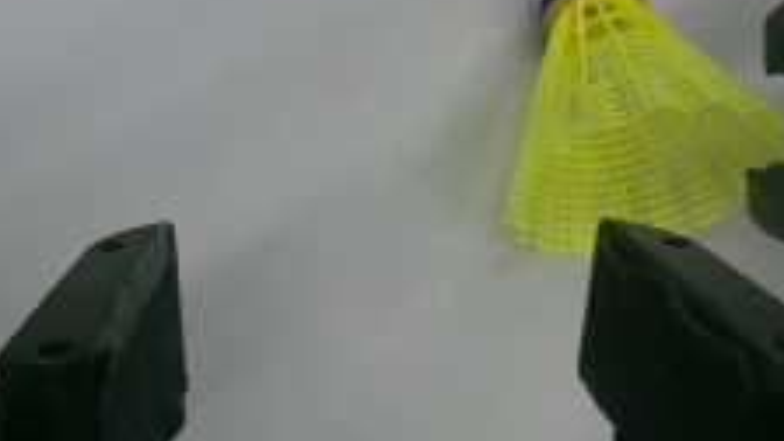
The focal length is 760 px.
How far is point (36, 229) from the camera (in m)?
0.194
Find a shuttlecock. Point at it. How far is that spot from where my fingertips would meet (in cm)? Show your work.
Where the fingertips would meet: at (366, 275), depth ≈ 10.8 cm
Shuttlecock: at (656, 145), depth ≈ 19.5 cm
Ahead = object depth − fingertip depth = 19.5 − 10.8 = 8.7 cm
Right of the fingertips ≈ 7.9 cm
Down from the fingertips ≈ -3.8 cm
Total distance = √(ahead² + right² + down²) = √(8.7² + 7.9² + (-3.8)²) = 12.4 cm
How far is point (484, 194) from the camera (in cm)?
21.1
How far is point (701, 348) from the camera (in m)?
0.081
